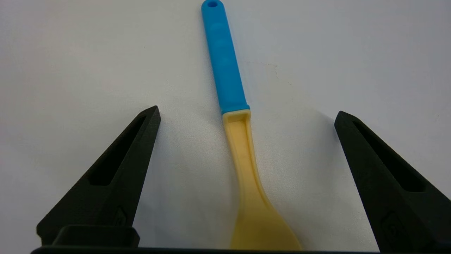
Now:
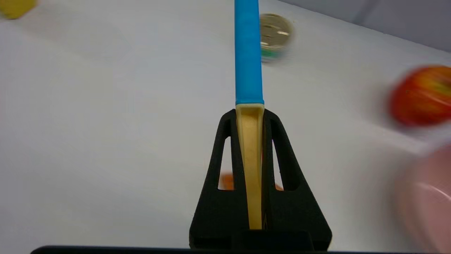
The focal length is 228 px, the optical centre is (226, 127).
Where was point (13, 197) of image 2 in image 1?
out of view
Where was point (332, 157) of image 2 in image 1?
out of view
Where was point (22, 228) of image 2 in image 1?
out of view
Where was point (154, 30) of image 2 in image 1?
out of view
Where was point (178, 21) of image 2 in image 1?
out of view
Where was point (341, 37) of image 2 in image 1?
out of view
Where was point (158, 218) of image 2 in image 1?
out of view
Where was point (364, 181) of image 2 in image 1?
out of view
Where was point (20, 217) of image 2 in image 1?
out of view
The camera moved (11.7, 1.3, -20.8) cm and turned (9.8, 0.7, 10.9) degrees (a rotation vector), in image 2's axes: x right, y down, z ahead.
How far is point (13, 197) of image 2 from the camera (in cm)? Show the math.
In image 1: out of view, so can't triangulate
Estimated depth ≈ 33.7 cm
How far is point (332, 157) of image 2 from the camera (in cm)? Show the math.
In image 1: out of view, so can't triangulate
Estimated depth ≈ 35.8 cm
